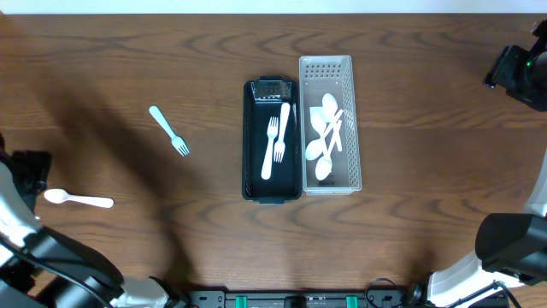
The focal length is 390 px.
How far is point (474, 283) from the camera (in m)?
0.559
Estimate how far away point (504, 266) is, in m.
0.485
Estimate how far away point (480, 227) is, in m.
0.527
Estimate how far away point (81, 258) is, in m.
0.425
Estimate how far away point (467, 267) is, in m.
0.576
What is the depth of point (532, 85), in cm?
58.0
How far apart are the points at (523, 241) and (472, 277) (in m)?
0.150
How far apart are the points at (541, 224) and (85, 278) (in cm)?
49.8
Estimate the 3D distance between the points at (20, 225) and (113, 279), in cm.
11.7
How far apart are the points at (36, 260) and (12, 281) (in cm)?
3.1
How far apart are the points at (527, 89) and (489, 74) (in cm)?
6.9
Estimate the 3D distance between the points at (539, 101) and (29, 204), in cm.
85.8
